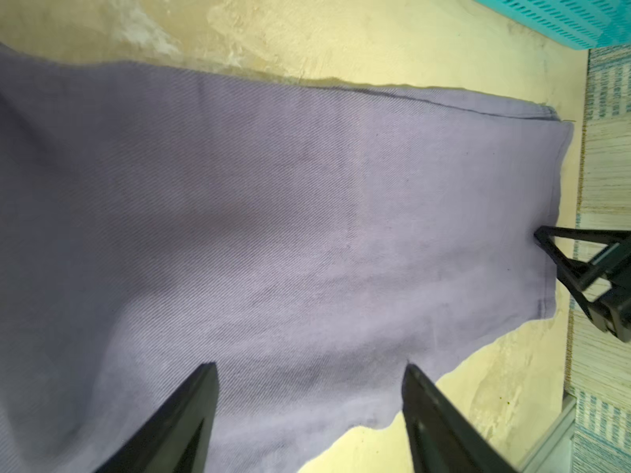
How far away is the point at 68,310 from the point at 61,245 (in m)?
0.025

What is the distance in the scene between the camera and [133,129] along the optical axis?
4.36 inches

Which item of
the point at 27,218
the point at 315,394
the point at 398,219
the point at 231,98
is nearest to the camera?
the point at 27,218

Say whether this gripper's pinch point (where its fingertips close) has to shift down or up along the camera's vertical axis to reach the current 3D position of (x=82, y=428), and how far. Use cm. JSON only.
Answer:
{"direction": "down", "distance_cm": 2.9}

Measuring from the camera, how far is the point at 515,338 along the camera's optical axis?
13.22 inches

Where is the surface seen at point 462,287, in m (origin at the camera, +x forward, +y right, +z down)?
(0.248, 0.135, 0.044)

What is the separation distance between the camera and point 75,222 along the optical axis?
105 millimetres

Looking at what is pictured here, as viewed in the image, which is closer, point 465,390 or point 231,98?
point 231,98

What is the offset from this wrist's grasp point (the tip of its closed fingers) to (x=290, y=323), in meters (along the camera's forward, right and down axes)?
(0.062, -0.012, 0.000)

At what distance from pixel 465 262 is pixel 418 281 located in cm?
6.6

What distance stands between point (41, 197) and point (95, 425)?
3.69 inches

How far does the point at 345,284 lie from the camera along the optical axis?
0.174m

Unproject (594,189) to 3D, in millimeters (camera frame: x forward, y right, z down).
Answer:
(447, 464, -74)

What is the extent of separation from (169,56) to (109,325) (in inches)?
4.51

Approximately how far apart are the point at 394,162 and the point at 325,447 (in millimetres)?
190

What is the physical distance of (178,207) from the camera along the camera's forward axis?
12.3 cm

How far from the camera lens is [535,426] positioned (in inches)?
15.90

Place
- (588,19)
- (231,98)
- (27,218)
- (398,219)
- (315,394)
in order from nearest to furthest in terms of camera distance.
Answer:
(27,218) → (231,98) → (315,394) → (398,219) → (588,19)

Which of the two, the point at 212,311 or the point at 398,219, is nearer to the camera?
the point at 212,311

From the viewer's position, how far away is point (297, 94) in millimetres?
146

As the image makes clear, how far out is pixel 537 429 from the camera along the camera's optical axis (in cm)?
40.7

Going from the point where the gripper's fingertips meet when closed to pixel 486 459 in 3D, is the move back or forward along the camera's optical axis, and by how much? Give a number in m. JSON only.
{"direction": "back", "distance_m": 0.037}

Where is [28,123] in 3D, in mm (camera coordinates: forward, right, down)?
(94, -106, -39)

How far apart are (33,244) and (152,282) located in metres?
0.043

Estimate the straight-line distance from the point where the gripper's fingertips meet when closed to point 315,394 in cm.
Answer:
9.0

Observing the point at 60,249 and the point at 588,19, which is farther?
the point at 588,19

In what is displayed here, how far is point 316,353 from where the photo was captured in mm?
168
